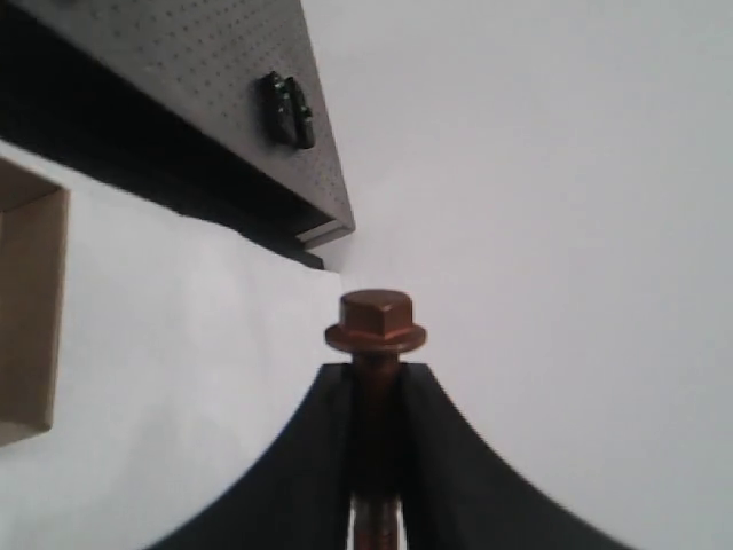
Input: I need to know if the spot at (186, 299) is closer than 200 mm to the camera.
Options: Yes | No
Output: No
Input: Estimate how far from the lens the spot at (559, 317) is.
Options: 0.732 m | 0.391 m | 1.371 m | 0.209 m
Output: 0.732 m
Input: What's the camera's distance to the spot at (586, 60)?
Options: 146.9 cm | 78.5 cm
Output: 78.5 cm
